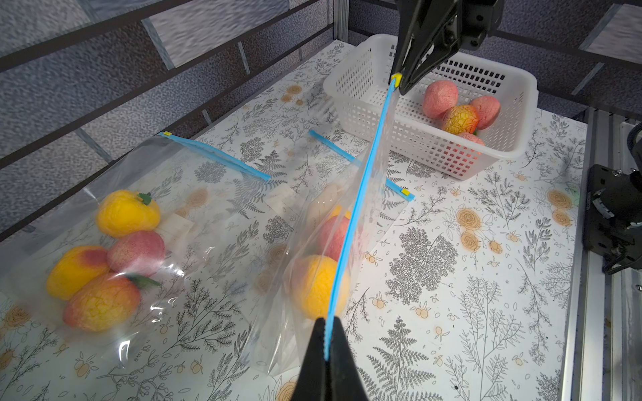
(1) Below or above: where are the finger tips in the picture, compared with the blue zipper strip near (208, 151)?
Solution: below
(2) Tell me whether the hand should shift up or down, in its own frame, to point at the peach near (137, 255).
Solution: down
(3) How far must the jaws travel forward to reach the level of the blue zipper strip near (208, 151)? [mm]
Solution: 381 millimetres
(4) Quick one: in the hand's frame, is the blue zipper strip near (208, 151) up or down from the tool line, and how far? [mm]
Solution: down by 35 millimetres
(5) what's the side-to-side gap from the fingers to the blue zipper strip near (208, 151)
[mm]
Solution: left by 232 millimetres
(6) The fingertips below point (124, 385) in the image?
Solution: no
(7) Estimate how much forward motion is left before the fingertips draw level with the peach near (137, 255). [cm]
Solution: 17.3 centimetres
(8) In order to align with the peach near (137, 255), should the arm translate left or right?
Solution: left
